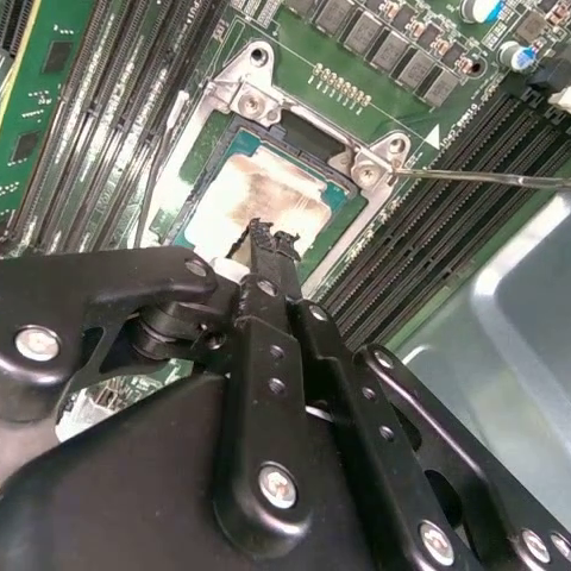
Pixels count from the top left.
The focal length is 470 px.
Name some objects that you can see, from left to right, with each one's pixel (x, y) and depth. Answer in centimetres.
- black memory slot: [189, 49], 14.5 cm
- metal CPU socket bracket: [245, 87], 14.8 cm

